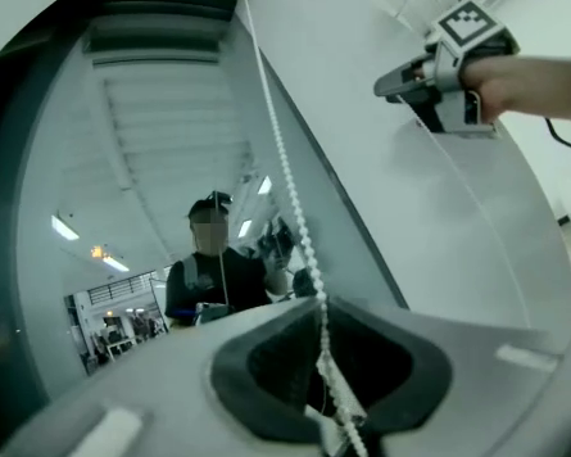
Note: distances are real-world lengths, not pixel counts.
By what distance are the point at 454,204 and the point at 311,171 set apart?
0.386m

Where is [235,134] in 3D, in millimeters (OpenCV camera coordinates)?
(-630, -1116, 2143)

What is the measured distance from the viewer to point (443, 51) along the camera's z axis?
104 millimetres

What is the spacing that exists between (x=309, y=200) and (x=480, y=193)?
1.455ft

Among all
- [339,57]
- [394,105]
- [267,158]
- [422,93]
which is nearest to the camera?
[422,93]

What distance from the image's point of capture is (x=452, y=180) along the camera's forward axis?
24.7 cm

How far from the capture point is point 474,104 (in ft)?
0.362

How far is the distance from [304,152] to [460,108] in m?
0.451

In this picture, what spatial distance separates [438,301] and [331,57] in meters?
0.628

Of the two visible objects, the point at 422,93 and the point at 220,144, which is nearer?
the point at 422,93

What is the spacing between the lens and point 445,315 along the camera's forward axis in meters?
0.318

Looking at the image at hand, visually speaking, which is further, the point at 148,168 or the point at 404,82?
the point at 148,168

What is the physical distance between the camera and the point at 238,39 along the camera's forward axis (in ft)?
2.302

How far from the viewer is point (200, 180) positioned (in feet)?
8.591

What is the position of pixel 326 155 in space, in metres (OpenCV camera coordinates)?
(0.107, -0.193, 0.479)

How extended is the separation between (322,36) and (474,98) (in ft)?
1.499

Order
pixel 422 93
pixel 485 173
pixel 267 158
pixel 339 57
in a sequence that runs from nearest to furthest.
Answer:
pixel 422 93, pixel 485 173, pixel 339 57, pixel 267 158

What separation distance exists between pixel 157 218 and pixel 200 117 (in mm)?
1895

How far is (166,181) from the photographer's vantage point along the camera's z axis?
2.302 m

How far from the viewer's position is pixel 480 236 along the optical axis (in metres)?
0.230

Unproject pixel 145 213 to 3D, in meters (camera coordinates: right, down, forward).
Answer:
(-2.083, -0.167, 2.614)

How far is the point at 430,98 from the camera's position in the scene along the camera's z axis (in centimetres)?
16.7
